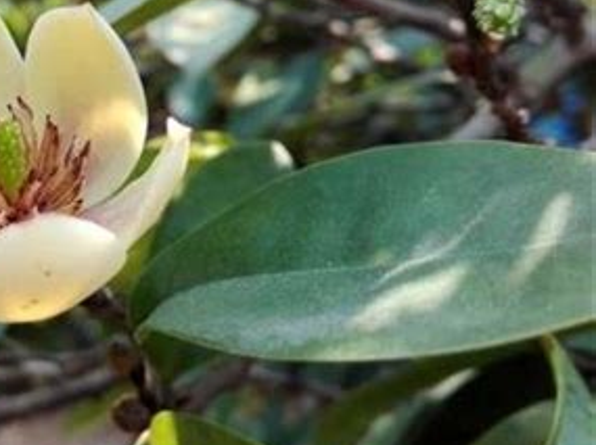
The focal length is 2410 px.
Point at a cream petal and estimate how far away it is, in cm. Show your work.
Location: (88, 92)
Edge pixels: (57, 9), (122, 182)
Size in pixels = √((122 - 57)² + (182 - 9)²) = 185 px
Actual size ≈ 1.5 cm
Depth = focal length × actual size / size in pixels = 2410 × 1.5 / 185 = 19.5 cm
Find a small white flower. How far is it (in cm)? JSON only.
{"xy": [26, 193], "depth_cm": 19.8}
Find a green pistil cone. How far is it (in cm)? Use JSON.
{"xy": [9, 157], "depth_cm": 19.3}
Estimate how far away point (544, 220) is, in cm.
16.7
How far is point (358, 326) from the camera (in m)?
0.166
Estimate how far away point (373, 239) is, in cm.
17.6
